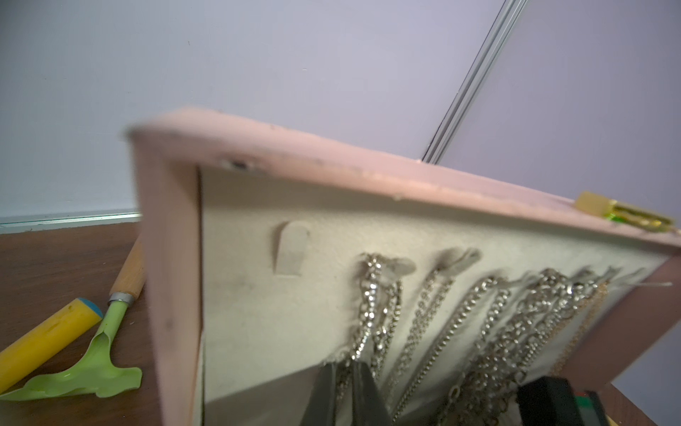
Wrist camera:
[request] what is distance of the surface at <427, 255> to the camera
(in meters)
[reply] 0.082 m
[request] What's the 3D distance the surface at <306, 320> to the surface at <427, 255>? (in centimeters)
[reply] 4.6 cm
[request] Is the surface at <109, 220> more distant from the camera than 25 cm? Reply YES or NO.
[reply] YES
